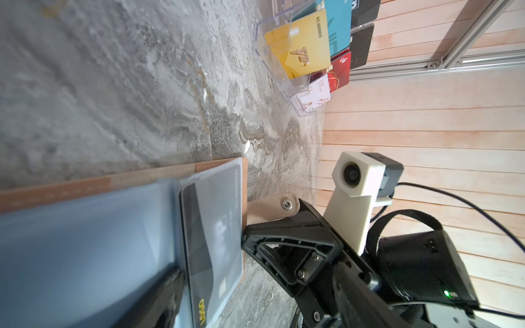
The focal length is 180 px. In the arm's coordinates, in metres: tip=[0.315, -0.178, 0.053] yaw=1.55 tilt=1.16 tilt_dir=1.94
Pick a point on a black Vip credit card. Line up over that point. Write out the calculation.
Black Vip credit card: pixel (216, 227)
Going straight down, the gripper lands at: (204, 259)
Offset right in the image ≈ 0.011 m
Offset up in the image ≈ 0.014 m
Image right, in the arm's axes = (cos(yaw), sin(yaw)) = (cos(1.55), sin(1.55)) = (0.021, 1.000)
Image up, in the arm's axes = (-sin(yaw), cos(yaw)) = (-1.000, 0.021)
Move = offset right · image right + offset up · image up = 0.011 · (0.021, 1.000) + 0.014 · (-1.000, 0.021) = (-0.014, 0.011) m
Target = tip + move = (0.315, -0.178) + (-0.014, 0.011) = (0.301, -0.167) m
Distance to move = √((-0.014)² + 0.011²) = 0.018 m
Already lined up (within 0.02 m)? 0.018 < 0.02, so yes
